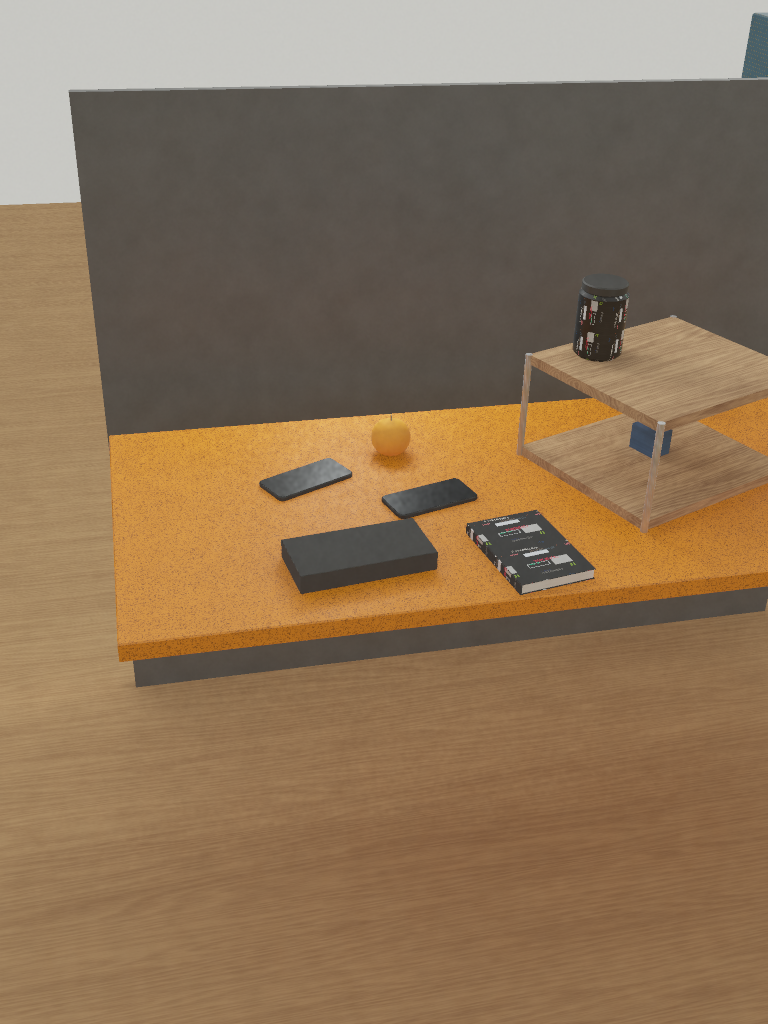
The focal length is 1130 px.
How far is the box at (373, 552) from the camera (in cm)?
163.3
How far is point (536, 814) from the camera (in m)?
2.250
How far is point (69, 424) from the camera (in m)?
3.673
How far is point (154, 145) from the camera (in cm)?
197.4
